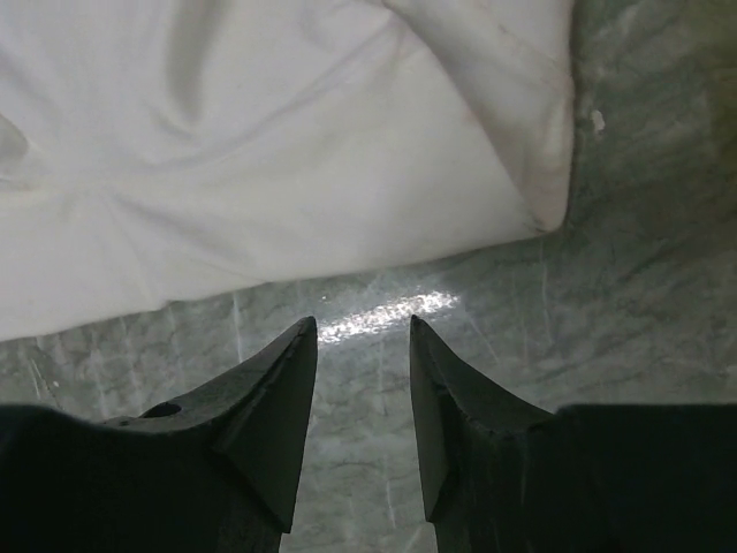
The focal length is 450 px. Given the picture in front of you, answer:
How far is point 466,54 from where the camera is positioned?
161 millimetres

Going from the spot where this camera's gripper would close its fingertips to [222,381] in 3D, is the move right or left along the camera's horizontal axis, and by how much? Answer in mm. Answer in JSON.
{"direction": "left", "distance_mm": 27}

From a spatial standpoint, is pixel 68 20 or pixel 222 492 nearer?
pixel 222 492

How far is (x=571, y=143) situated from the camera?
0.160 metres

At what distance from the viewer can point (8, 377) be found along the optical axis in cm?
29.3

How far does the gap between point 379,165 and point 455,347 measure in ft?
0.277

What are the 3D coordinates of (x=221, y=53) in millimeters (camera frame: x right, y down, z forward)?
(-65, -91, 186)

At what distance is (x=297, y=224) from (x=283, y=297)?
3.9cm

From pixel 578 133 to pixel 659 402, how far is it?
4.43 inches

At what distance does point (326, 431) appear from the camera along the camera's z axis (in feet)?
0.765

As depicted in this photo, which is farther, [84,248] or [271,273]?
[84,248]

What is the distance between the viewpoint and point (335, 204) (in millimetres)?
191

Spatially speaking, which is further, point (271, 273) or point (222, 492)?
point (271, 273)

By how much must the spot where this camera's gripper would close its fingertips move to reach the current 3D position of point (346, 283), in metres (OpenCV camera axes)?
(-0.009, -0.014, 0.055)

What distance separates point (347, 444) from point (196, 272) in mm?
114

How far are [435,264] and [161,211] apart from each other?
0.134 m

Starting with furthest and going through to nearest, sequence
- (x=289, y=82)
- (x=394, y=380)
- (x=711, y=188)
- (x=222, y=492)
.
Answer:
(x=394, y=380)
(x=289, y=82)
(x=711, y=188)
(x=222, y=492)

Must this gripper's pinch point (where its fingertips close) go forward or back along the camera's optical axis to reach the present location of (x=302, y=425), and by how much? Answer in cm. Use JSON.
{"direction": "back", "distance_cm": 2.5}

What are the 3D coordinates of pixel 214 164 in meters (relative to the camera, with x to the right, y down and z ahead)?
(-0.073, -0.049, 0.202)

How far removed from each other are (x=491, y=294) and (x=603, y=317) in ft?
0.145

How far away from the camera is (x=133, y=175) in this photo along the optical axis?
0.710 feet

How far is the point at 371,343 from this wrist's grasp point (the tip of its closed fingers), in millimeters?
62

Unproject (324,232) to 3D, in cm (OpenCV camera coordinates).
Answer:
(-2.3, -1.8, 19.4)

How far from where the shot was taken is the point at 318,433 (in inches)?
9.26

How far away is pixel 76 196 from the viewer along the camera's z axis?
0.230 metres

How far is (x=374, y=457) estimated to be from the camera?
23.0 centimetres

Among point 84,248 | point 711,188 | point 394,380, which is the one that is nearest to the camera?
point 711,188
